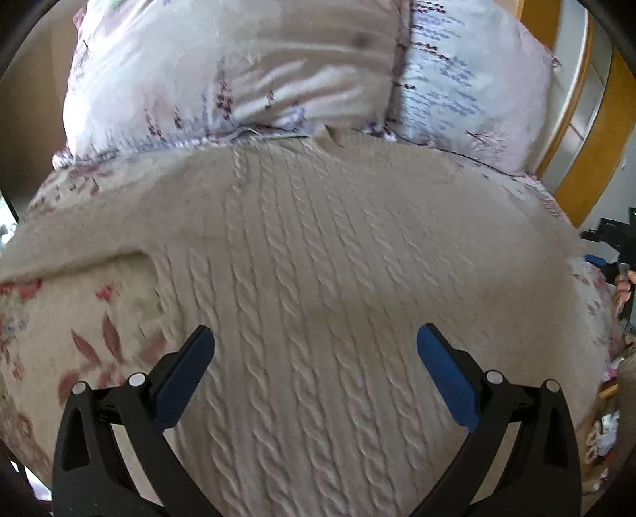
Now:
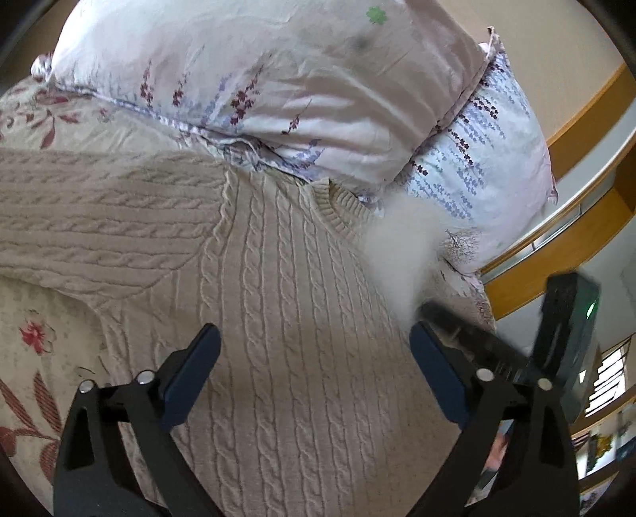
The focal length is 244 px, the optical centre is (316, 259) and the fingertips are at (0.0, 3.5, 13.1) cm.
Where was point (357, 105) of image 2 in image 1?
[310, 60]
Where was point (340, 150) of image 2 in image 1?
[319, 99]
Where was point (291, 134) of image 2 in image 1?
[273, 105]
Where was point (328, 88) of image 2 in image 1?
[278, 60]
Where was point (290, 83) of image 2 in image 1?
[249, 71]
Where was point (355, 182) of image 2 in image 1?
[348, 119]
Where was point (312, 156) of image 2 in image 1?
[300, 114]
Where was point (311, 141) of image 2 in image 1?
[293, 103]
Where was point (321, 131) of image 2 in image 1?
[294, 91]
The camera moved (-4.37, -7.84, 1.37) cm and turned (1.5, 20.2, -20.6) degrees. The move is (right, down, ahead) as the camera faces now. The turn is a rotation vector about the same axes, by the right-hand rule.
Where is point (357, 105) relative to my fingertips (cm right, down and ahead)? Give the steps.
Match in image 1: (310, 60)
Lens distortion: too large to triangulate
Depth by eye ≈ 21.5 cm
Right of the camera ≈ 4.3 cm
Down from the camera ≈ -16.0 cm
Offset = (right, down, depth) - fingertips = (4.3, -16.0, 21.5) - (0.0, 3.5, 13.1) = (4.3, -19.5, 8.4) cm
Between the fingers? no
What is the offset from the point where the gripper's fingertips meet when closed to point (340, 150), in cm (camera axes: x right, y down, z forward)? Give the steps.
Match in image 1: (319, 99)
Lens distortion: too large to triangulate
Depth by eye ≈ 25.0 cm
Right of the camera ≈ 2.7 cm
Down from the camera ≈ -12.0 cm
Offset = (right, down, depth) - fingertips = (2.7, -12.0, 25.0) - (0.0, 3.5, 13.1) = (2.7, -15.5, 11.9) cm
Between the fingers? no
